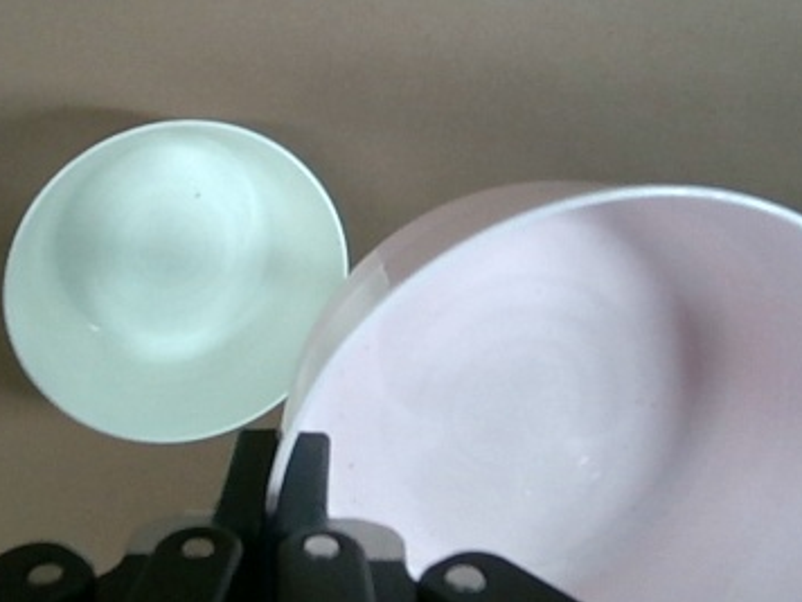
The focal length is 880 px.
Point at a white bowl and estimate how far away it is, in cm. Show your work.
Pixel: (176, 262)
Edge pixels: (93, 425), (244, 129)
Size in pixels = sqrt((244 - 93)^2 + (425 - 129)^2) = 332 px
True size ≈ 11.6 cm
Distance = focal length * true size / size in pixels = 880 * 11.6 / 332 = 30.7 cm
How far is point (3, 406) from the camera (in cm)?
33.7
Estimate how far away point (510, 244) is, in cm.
17.6
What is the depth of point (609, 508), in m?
0.19
